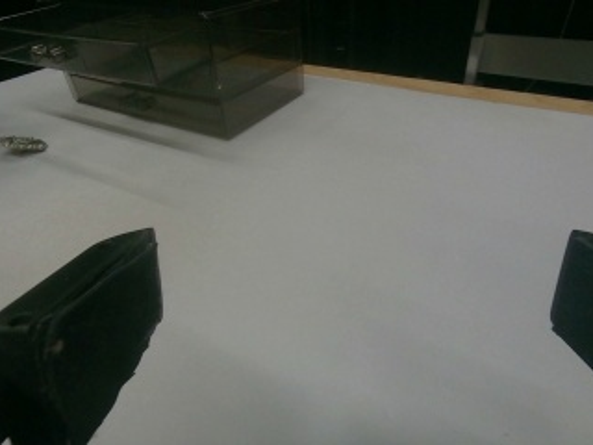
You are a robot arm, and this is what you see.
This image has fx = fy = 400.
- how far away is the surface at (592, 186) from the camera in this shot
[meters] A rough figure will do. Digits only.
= 0.28
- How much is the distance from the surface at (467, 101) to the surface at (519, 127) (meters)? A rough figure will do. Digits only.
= 0.07
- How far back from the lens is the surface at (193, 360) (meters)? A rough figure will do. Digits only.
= 0.19
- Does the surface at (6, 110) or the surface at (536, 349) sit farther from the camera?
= surface at (6, 110)
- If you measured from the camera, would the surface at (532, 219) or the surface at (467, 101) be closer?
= surface at (532, 219)
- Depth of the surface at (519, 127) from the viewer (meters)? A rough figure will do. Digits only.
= 0.35
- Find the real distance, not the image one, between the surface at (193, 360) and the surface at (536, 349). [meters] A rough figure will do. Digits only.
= 0.16
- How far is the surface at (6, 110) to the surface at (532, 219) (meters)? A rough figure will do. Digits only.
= 0.54
